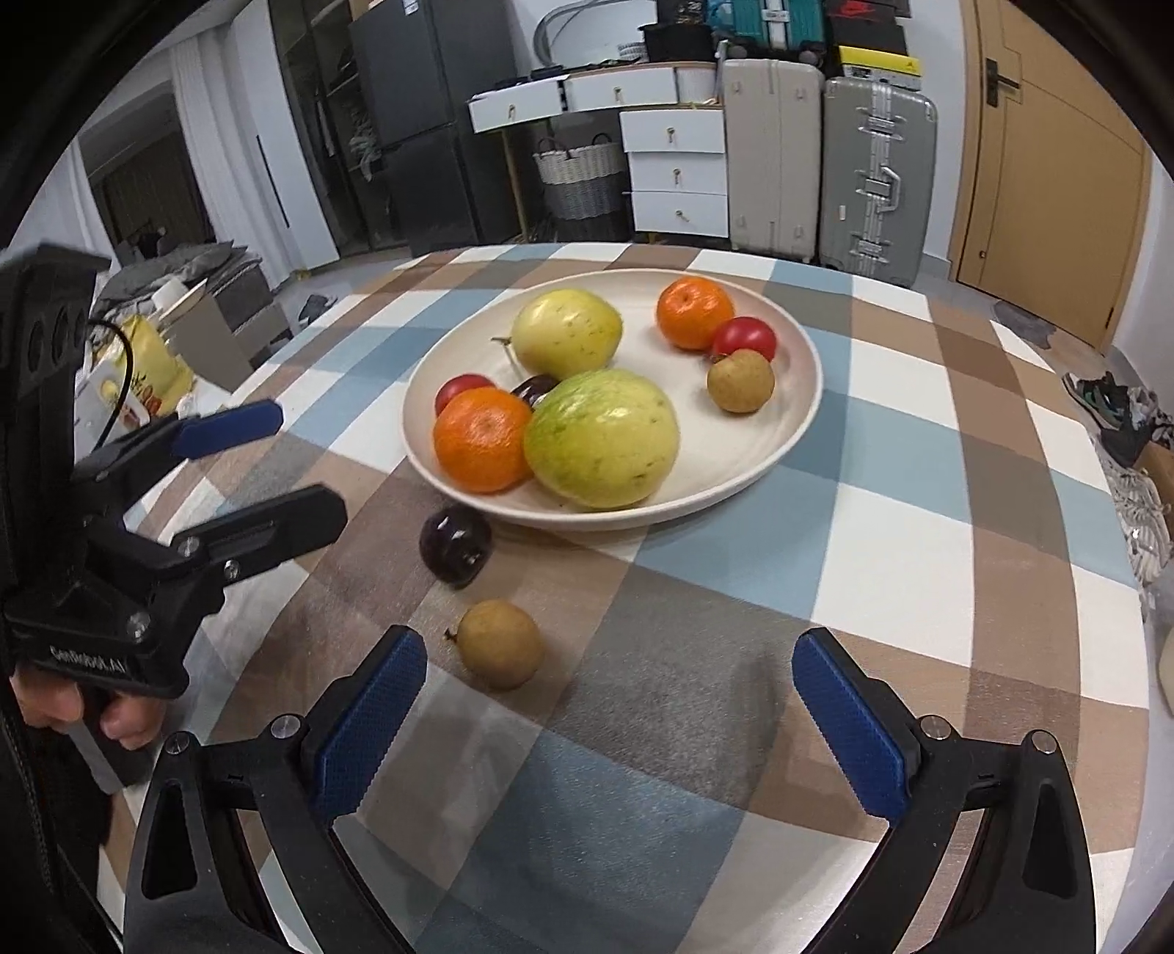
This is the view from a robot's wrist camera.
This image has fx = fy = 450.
[INFO] the small brown fruit_width (cm): 3.1
[INFO] the dark plum range from camera (cm): 16.6
[INFO] distance between the dark plum at (456, 545) and the small brown fruit at (501, 644) (cm): 4.8
